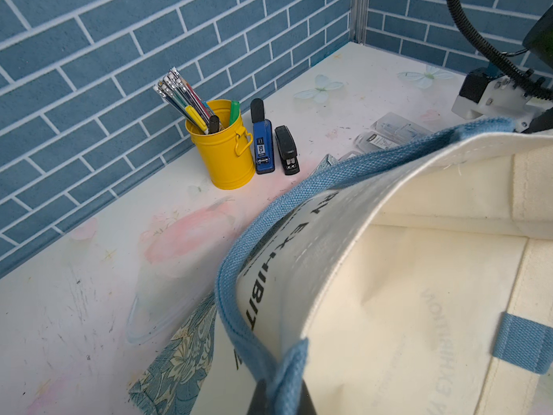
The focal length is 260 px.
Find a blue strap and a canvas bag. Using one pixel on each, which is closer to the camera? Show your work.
Blue strap: pixel (527, 345), depth ≈ 20.2 cm
Canvas bag: pixel (377, 287), depth ≈ 24.0 cm
Comparison: 20.2 < 24.0
Closer to the camera: blue strap
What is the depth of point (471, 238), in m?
0.217
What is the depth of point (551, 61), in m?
0.224
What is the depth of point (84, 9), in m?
0.394
